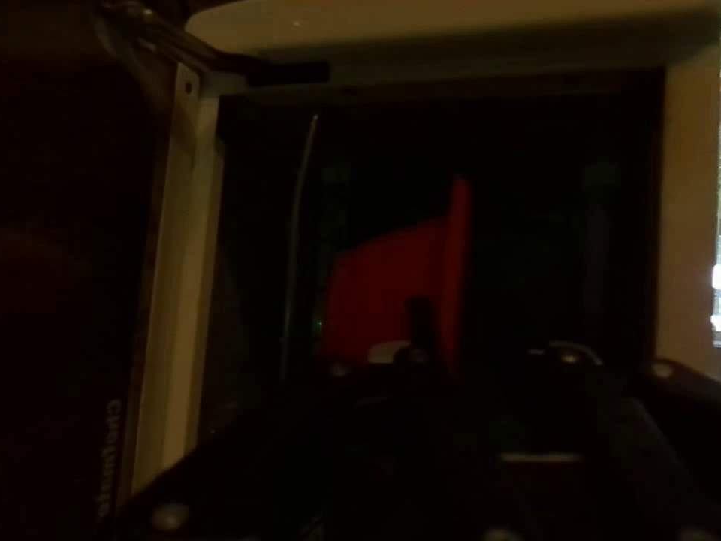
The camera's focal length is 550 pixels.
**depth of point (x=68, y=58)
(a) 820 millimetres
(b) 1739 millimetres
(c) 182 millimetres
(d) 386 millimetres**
c

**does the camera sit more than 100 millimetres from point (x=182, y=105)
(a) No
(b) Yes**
b

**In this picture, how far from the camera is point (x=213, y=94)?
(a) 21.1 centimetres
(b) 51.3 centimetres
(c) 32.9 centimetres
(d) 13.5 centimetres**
a

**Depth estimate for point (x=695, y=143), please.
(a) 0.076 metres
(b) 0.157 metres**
b

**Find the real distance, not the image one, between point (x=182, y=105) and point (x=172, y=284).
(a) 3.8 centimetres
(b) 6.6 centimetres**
b

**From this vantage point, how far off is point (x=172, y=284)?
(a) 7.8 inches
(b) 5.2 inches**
a

